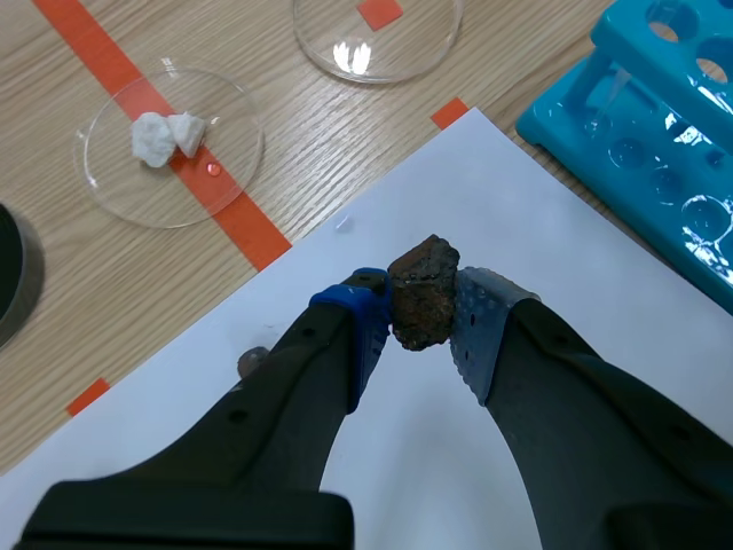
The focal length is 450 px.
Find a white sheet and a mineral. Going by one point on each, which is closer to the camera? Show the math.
White sheet: at (550, 288), depth: about 20.5 cm
Mineral: at (424, 300), depth: about 13.6 cm
Compare the depths: 13.6 < 20.5
Closer: mineral
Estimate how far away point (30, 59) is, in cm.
24.1
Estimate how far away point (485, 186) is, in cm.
21.8
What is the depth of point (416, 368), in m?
0.198
